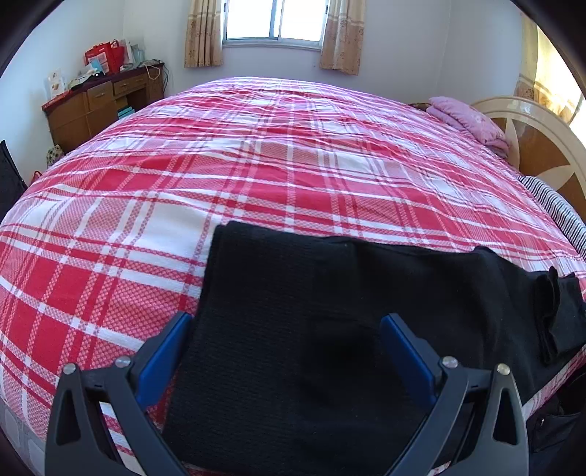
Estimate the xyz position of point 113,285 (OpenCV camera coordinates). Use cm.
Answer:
(-9.8, 2.0, 9.8)

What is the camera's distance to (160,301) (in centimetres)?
10.2

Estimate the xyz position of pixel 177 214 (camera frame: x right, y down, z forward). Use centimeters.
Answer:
(-7.4, -2.4, 13.9)

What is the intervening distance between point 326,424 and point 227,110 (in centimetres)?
46.4

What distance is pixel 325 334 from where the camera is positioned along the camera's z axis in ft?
0.32

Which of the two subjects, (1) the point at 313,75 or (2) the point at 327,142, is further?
(1) the point at 313,75

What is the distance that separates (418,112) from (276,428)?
52.92 inches

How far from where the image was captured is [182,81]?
5.147 feet

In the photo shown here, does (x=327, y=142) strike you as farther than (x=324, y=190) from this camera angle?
Yes

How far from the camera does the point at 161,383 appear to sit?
6.5 centimetres

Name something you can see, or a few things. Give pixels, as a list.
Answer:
- pink pillow (469,121)
- headboard (538,147)
- wooden desk (99,106)

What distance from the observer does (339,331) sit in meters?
0.10

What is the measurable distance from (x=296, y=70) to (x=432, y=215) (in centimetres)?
211.1

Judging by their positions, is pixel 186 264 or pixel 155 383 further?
pixel 186 264

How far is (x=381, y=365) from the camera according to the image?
0.09m

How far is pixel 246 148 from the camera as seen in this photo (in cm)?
22.8

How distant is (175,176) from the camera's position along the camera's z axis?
17.8 centimetres

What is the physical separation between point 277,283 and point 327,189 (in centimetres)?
12.5
